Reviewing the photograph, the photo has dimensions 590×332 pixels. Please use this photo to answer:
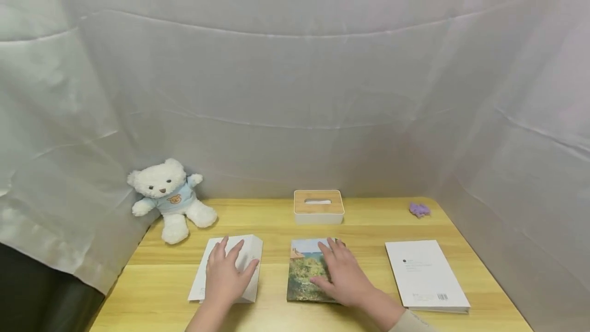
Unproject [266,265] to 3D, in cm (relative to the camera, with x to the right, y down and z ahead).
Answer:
(-7.9, 31.0, 62.4)

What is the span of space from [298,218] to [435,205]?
0.520 meters

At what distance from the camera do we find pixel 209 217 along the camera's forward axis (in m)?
0.719

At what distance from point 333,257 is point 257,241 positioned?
0.246 meters

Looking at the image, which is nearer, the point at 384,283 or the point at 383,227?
the point at 384,283

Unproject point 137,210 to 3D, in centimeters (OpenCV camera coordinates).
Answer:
(-46.6, 14.5, 65.2)

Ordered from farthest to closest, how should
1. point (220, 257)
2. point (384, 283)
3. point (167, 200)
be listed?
point (167, 200) → point (384, 283) → point (220, 257)

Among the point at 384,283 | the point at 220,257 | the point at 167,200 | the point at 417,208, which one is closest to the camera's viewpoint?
the point at 220,257

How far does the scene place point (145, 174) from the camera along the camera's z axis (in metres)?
0.644

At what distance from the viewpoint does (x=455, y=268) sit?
61.5cm

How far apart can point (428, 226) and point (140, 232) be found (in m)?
0.930

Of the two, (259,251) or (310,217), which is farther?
(310,217)

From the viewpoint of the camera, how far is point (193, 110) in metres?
0.568

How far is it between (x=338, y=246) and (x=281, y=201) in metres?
0.295

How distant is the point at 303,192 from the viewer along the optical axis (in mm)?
788

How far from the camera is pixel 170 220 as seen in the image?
69.5 centimetres

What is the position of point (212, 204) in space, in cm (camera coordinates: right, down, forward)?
(-30.6, 15.9, 82.0)

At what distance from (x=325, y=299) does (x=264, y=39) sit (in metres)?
0.655

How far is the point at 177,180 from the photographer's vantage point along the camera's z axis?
69.2 centimetres

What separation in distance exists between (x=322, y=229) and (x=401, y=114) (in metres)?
0.443

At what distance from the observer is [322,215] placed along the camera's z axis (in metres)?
0.725

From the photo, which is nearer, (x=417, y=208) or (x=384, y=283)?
(x=384, y=283)

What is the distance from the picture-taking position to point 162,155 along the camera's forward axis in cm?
66.6
